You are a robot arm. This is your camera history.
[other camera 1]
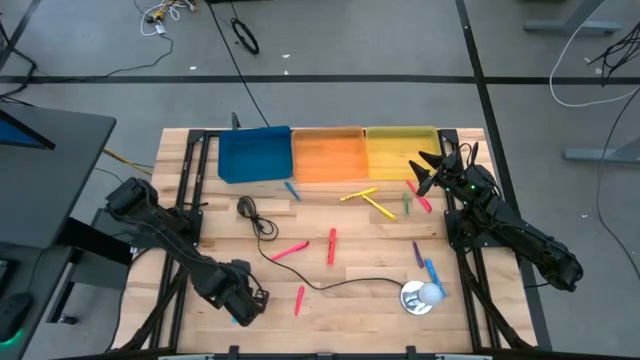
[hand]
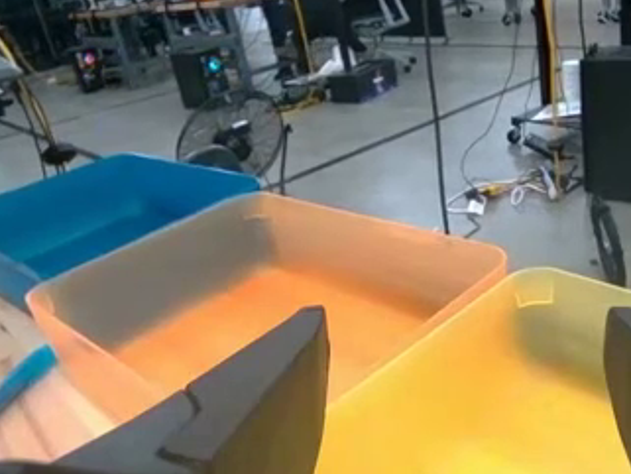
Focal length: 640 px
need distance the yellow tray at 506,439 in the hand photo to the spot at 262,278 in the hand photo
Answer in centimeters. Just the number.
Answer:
26
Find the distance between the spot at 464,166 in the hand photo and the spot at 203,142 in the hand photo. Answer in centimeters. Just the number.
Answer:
127
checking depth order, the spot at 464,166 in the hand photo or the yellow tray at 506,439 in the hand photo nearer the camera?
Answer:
yellow tray at 506,439 in the hand photo
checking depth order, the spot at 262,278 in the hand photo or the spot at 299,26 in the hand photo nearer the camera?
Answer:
spot at 262,278 in the hand photo
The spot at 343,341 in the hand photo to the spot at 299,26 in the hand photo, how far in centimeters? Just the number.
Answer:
492
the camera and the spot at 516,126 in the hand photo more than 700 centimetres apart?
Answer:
no
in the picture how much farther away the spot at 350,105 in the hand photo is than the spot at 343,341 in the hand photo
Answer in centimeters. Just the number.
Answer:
448
